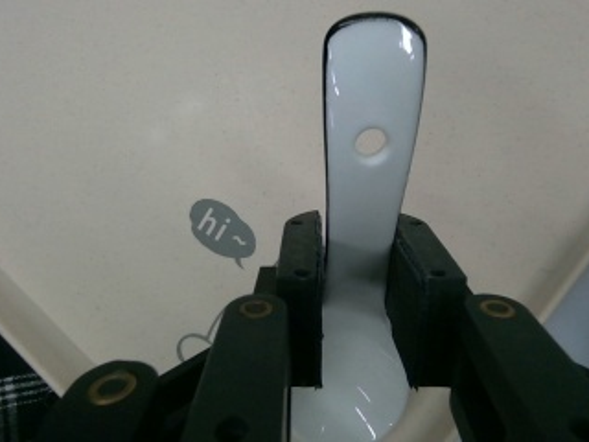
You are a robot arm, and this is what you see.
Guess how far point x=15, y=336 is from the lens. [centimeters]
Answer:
15.9 centimeters
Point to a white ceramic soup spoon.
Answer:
x=369, y=212
